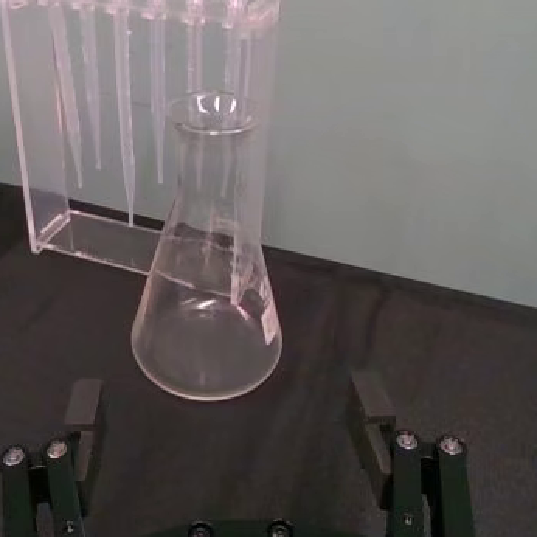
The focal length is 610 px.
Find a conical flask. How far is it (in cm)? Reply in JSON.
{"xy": [207, 332], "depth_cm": 32.2}
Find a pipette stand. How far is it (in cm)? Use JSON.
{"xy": [83, 224], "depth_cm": 45.5}
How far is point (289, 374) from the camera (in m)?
0.339
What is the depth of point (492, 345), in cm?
35.9
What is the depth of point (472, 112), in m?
0.589
